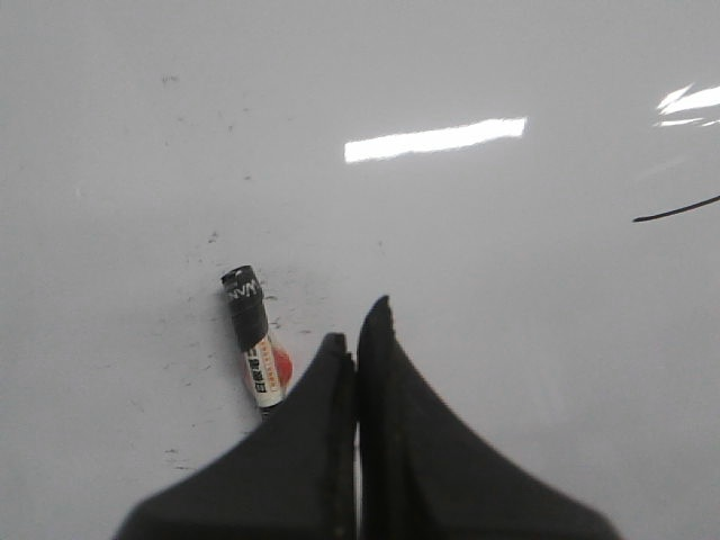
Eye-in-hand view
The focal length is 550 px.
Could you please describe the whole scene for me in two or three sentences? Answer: A black and white marker lies against a pale, glossy surface with dark smudges on it, and a round red object shows partly behind the marker. The dark, blurry fingers of a gripper rise from the bottom of the view. A bright strip of light reflects off the surface near the top, and a thin dark line appears at the right edge.
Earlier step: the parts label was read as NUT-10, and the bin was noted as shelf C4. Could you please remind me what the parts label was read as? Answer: The parts label was read as NUT-10.
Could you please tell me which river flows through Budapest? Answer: The Danube
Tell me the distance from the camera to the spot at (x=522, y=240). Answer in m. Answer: 0.351 meters
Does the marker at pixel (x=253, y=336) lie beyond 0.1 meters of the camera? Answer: yep
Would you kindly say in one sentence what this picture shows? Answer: It shows a dark gripper in front of a smudged, pale surface with a black and white marker and a round red object on it.
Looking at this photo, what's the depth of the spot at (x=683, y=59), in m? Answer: 0.338 meters
